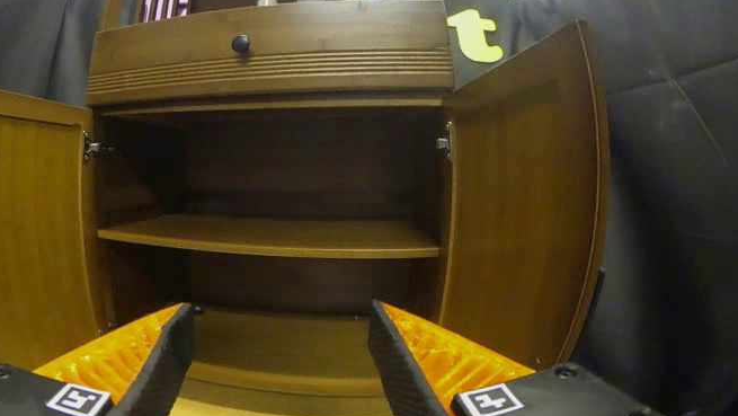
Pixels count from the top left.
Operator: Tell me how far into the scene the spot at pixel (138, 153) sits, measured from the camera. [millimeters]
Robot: 596mm
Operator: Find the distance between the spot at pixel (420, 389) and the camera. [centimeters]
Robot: 9.6cm
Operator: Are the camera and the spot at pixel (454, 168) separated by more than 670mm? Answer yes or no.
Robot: No
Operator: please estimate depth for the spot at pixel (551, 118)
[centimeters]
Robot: 24.0cm
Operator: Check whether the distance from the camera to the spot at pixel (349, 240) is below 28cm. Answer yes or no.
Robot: No
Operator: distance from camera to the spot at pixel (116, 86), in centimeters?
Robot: 41.3cm
